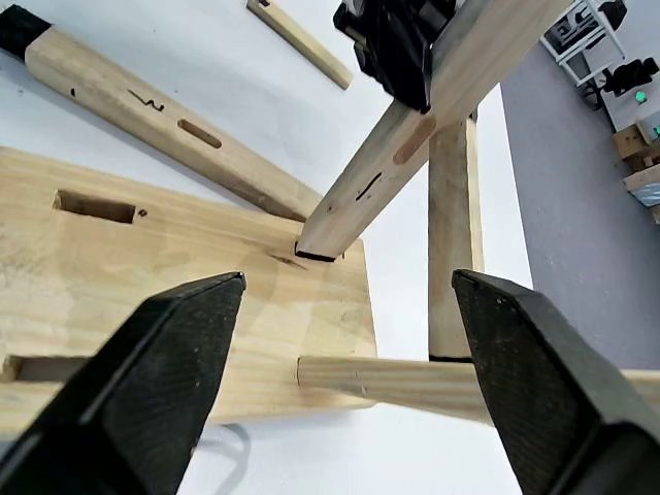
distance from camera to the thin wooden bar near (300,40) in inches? 14.7 inches from the camera.
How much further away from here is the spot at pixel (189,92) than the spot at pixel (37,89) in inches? Around 2.7 inches, I think.
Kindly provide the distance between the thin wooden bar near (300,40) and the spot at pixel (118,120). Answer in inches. Looks like 9.8 inches.
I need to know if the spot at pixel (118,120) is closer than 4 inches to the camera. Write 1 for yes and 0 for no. 0
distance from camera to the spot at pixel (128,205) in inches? Looks like 7.5 inches.
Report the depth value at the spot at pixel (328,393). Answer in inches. Roughly 8.5 inches.
